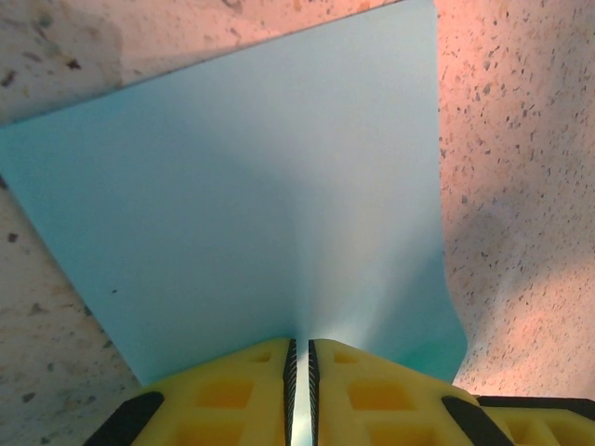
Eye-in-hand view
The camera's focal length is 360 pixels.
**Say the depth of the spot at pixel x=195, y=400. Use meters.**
Depth: 0.064m.

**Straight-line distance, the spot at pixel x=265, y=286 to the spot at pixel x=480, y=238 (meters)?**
approx 0.094m

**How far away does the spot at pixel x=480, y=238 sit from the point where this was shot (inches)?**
Estimated at 5.4in.

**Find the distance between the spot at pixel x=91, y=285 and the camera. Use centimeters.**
6.1cm, roughly.

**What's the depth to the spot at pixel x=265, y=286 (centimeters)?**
Estimated at 8.3cm.

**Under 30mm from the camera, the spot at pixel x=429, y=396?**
Nope.

